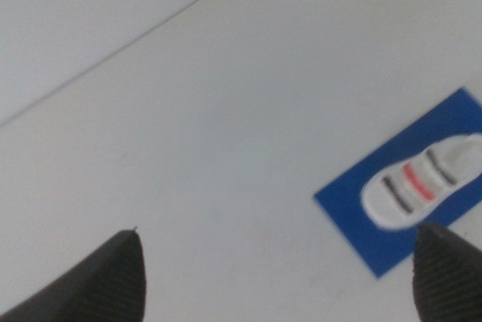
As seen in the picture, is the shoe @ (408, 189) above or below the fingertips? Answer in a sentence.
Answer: The shoe @ (408, 189) appears above the fingertips in the picture.
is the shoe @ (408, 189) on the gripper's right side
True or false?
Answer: true
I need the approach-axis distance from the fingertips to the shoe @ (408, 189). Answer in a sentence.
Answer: Only counting the approach direction, the shoe @ (408, 189) is forward of the fingertip plane by 10.7 inches.
